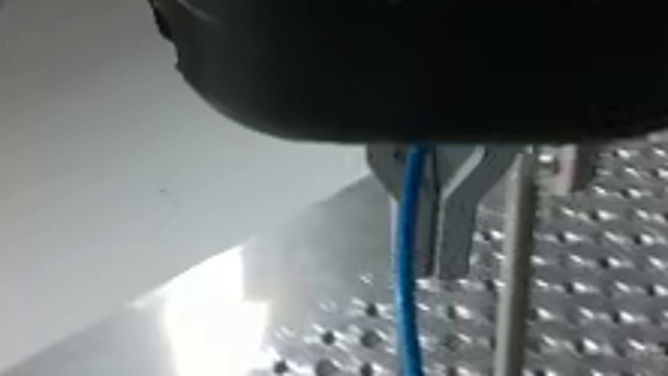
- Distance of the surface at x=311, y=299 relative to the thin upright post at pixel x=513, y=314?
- 109 mm
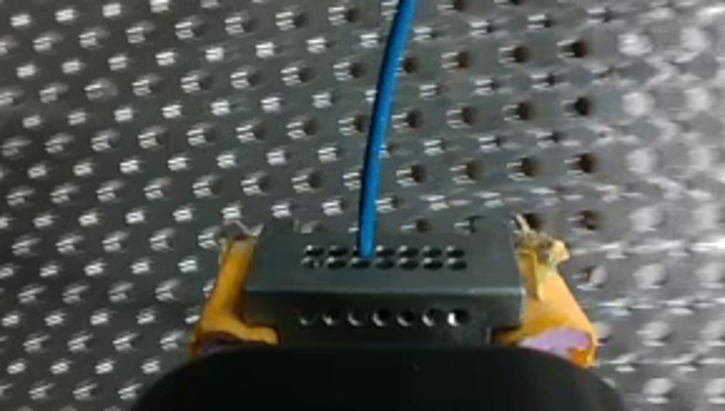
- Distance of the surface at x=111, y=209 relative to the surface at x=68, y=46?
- 66 mm
